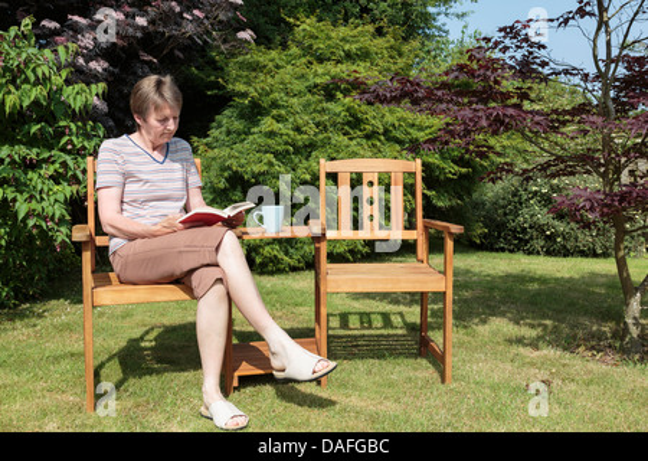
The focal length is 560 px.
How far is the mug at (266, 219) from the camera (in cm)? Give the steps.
Edge pixels: (252, 218), (283, 218)
True span: about 16.2 cm
Apparent span = 283 - 252 = 31 px
Distance = focal length * true span / apparent span = 560 * 16.2 / 31 = 292.6 cm
